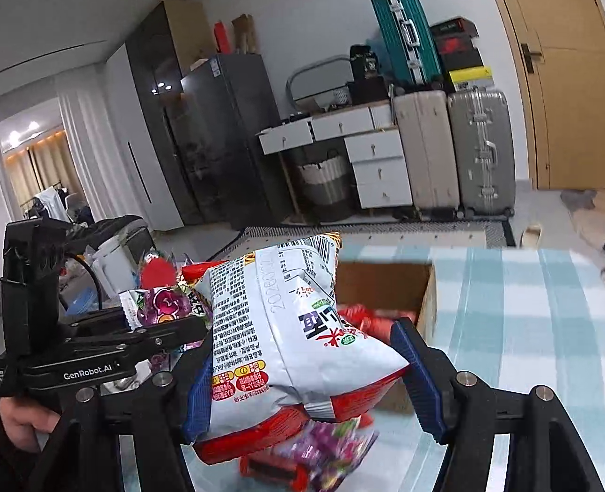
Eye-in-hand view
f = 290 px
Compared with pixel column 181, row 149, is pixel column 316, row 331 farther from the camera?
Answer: no
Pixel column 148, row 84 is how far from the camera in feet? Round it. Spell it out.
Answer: eight feet
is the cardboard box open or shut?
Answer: open
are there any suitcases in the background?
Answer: yes, there are suitcases standing near the white drawers.
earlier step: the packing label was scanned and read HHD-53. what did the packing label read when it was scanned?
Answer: it read HHD-53
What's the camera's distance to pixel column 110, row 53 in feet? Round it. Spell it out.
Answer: eight feet
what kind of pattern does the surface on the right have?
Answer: it has a pale blue and white checked pattern.
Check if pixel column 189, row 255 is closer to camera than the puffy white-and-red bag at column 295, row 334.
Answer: no
